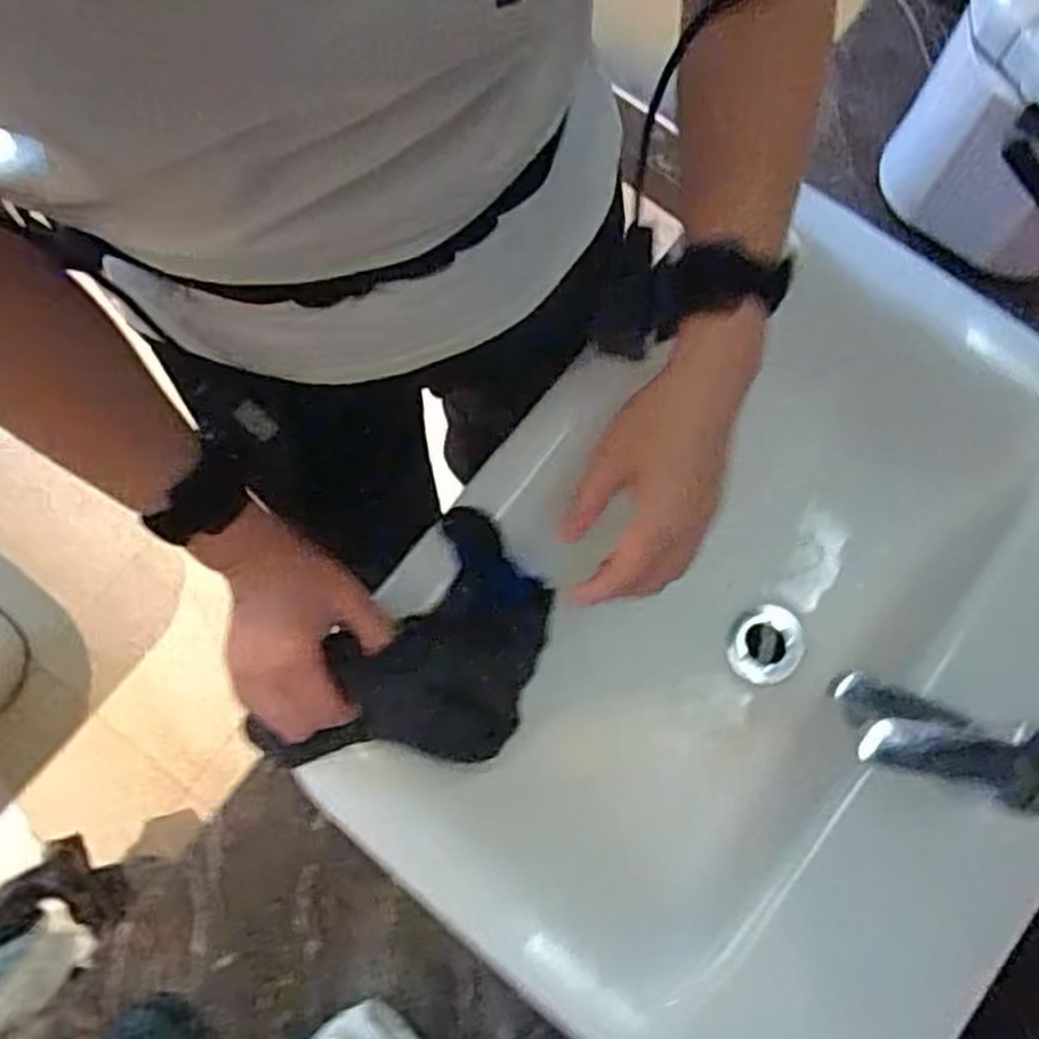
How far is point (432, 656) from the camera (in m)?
0.517
